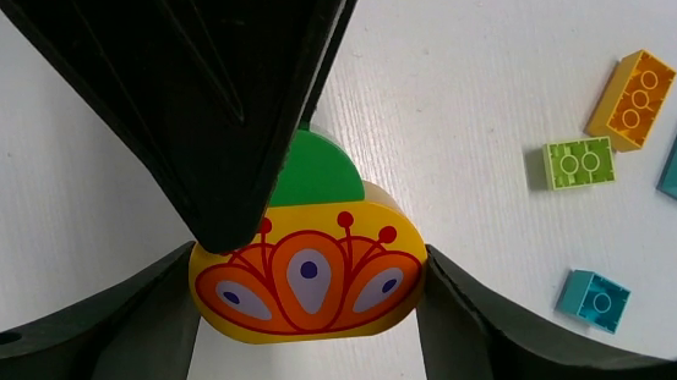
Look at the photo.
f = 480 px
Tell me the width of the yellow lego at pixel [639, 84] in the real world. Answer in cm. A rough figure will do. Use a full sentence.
From the image, the width of the yellow lego at pixel [639, 84] is estimated at 4 cm.
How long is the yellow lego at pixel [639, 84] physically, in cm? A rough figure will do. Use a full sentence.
The longest measurement of the yellow lego at pixel [639, 84] is around 7 cm.
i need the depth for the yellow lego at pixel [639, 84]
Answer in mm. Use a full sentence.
The camera is separated from the yellow lego at pixel [639, 84] by 331 mm.
